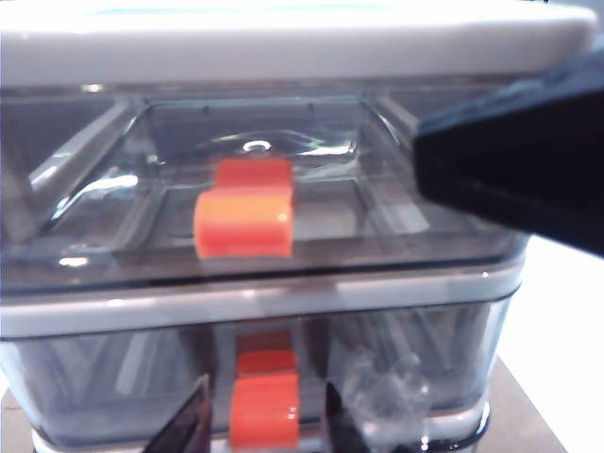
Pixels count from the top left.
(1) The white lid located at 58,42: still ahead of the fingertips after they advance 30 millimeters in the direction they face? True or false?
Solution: false
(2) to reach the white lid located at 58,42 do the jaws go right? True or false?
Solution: false
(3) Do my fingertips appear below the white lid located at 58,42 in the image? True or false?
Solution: true
